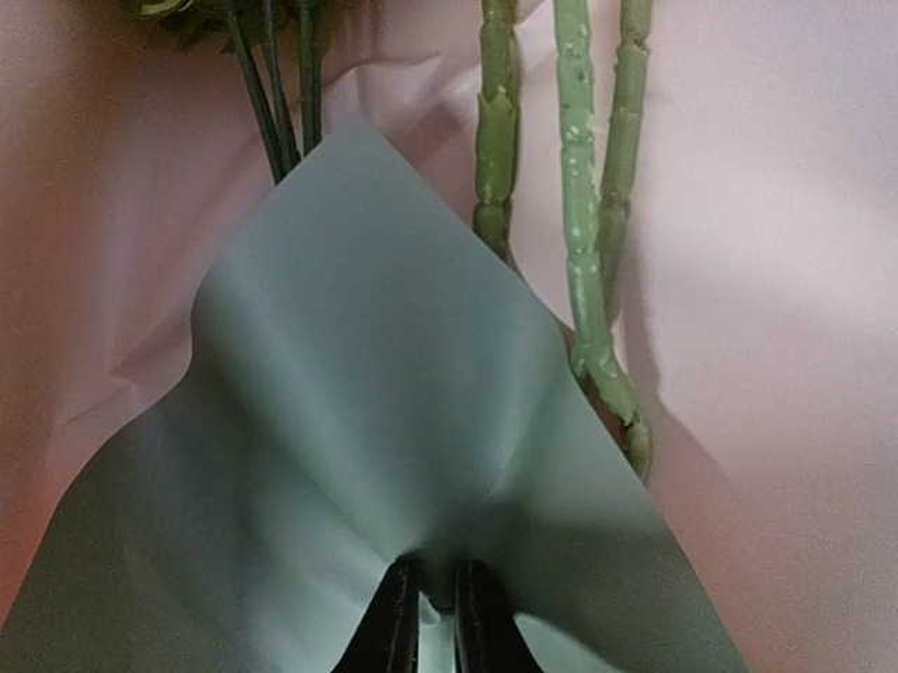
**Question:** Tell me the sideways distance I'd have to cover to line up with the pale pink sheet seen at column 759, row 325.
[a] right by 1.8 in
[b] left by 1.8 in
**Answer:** [a] right by 1.8 in

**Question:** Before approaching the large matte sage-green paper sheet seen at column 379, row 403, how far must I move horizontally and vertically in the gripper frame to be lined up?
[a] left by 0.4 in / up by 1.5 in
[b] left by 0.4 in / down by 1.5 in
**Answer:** [a] left by 0.4 in / up by 1.5 in

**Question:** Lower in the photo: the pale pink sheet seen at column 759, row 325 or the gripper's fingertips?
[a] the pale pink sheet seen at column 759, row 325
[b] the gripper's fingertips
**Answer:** [b] the gripper's fingertips

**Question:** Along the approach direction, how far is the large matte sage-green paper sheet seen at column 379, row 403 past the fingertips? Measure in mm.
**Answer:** 14 mm

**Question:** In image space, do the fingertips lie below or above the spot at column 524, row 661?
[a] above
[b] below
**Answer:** [a] above

